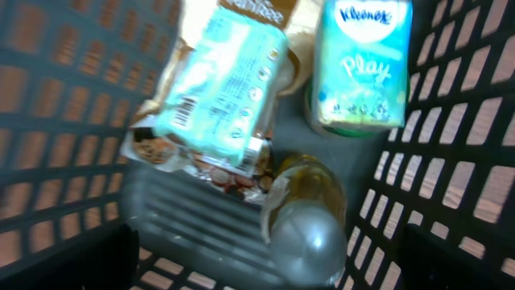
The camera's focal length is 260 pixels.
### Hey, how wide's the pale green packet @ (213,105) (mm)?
75 mm

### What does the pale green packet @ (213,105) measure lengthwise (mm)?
124 mm

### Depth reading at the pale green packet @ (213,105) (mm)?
215 mm

